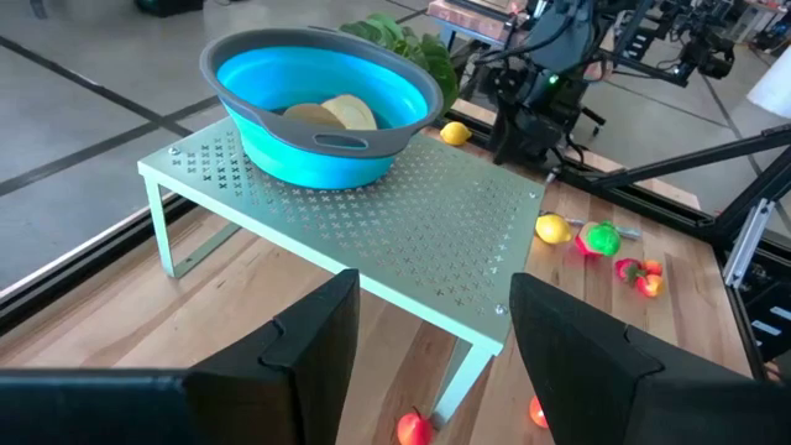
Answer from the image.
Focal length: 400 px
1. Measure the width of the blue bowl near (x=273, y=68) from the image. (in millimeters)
I'd say 164 mm.
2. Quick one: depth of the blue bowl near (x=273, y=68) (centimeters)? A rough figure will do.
Looks like 39 cm.
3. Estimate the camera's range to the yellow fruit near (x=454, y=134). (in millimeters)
The depth is 747 mm.
